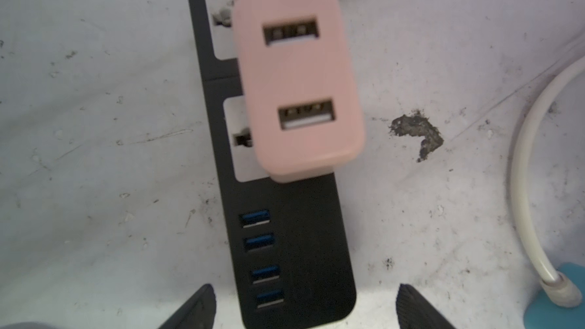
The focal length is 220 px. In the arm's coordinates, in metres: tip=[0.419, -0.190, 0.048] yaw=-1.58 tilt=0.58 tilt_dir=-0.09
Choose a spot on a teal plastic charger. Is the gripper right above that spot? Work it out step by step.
Teal plastic charger: pixel (555, 324)
Where the gripper would land: (304, 277)
Offset right in the picture ~ 0.132 m
Offset up in the picture ~ -0.022 m
Picture right, in the arm's axes = (cos(yaw), sin(yaw)) = (cos(-1.58), sin(-1.58)) = (-0.009, -1.000)
Picture up, in the arm's axes = (-sin(yaw), cos(yaw)) = (1.000, -0.009)
Move = offset right * picture right + offset up * picture up = 0.132 * (-0.009, -1.000) + (-0.022) * (1.000, -0.009) = (-0.023, -0.132) m
Goal = tip + move = (0.419, -0.190) + (-0.023, -0.132) = (0.396, -0.322) m
Length of the move = sqrt((-0.023)**2 + (-0.132)**2) = 0.134 m
Lined up (within 0.02 m)? 0.134 >= 0.02, so no
